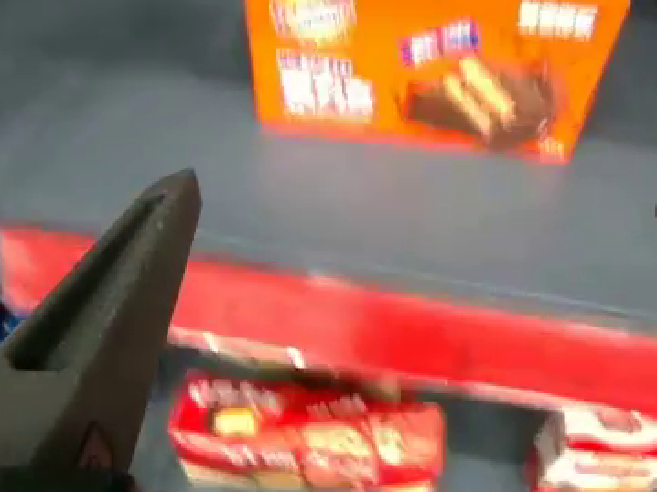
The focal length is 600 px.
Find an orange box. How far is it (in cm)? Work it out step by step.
Position in the image: (432, 35)
Endpoints: (245, 13), (607, 58)
Span in pixels = √((607 - 245)² + (58 - 13)²) = 365 px
Actual span ≈ 17.5 cm
Depth = focal length × actual span / span in pixels = 600 × 17.5 / 365 = 28.8 cm
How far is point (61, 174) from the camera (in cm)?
29.6
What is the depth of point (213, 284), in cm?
27.3
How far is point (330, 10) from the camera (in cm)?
27.7
